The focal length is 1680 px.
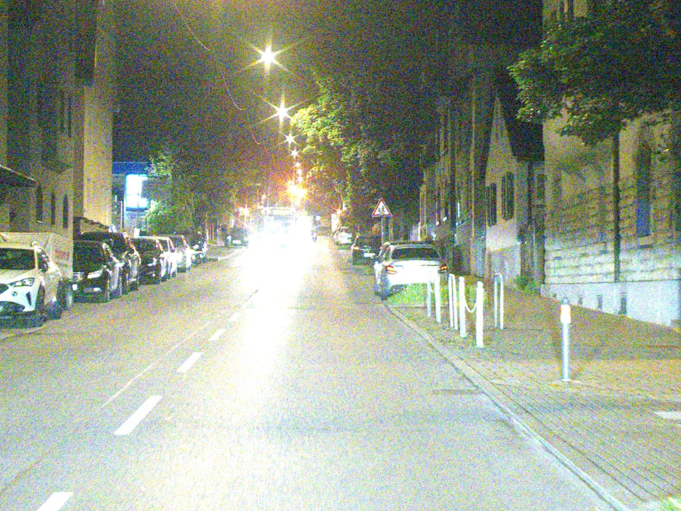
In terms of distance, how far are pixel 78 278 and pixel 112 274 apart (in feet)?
12.7

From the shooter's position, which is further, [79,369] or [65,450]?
[79,369]

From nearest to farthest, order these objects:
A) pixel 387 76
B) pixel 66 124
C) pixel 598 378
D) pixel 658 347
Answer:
1. pixel 598 378
2. pixel 658 347
3. pixel 66 124
4. pixel 387 76

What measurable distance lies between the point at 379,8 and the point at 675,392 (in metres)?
48.0

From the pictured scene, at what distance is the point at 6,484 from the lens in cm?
1064

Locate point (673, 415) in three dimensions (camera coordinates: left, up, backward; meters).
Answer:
(-2.97, -1.42, -15.03)

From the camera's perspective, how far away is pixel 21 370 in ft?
63.7

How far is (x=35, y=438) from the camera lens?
1312cm

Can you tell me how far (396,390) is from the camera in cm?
1739

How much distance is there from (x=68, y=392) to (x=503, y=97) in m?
45.4

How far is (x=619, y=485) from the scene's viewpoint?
10.3 metres

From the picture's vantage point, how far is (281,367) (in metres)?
20.1

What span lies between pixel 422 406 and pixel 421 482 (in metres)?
4.93

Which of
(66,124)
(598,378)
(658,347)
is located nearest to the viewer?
(598,378)

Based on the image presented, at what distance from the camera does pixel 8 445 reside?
12.6m

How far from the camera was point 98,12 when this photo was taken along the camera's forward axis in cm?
6601

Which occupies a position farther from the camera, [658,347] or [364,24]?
[364,24]

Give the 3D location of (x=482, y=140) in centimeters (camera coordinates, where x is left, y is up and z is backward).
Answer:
(-533, 430, -6333)

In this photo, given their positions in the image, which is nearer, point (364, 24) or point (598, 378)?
point (598, 378)

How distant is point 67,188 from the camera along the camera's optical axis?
56716 mm

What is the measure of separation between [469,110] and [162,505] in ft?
210

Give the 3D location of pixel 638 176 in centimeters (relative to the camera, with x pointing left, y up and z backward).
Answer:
(-570, 149, -3220)

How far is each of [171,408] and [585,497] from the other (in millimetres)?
5975
